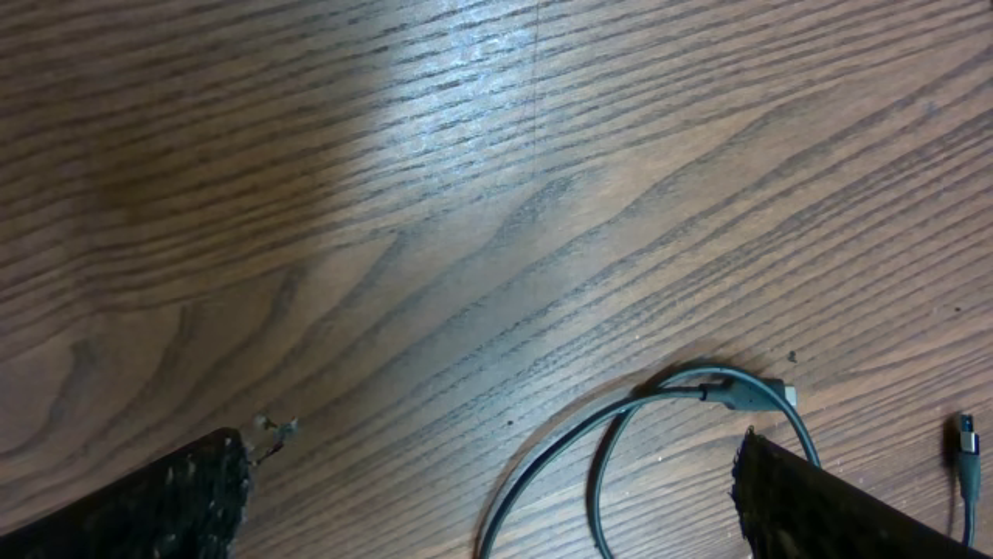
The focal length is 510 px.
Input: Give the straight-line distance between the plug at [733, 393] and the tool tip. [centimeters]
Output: 13.9 cm
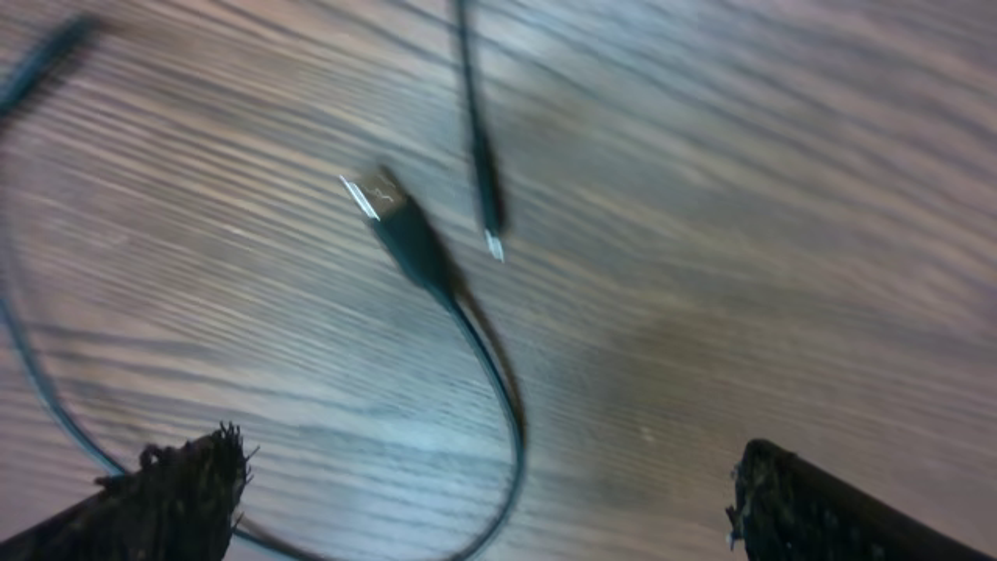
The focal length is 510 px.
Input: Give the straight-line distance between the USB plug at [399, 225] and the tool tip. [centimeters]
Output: 8.7 cm
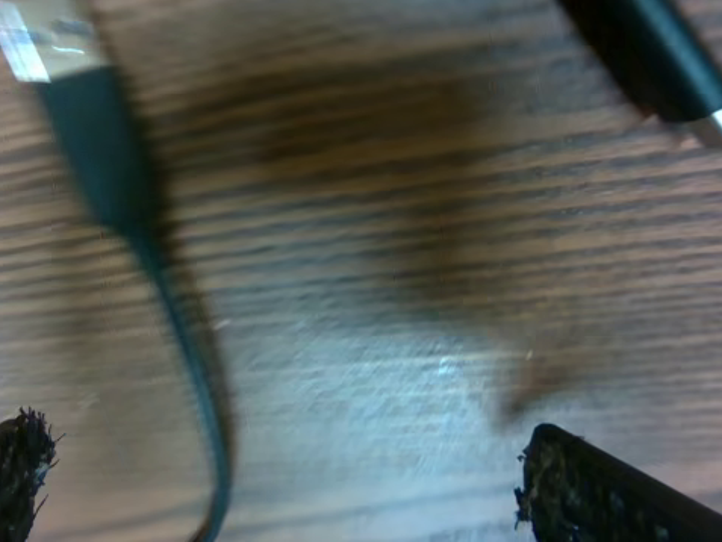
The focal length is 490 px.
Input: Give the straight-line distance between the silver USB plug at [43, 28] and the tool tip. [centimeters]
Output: 8.9 cm
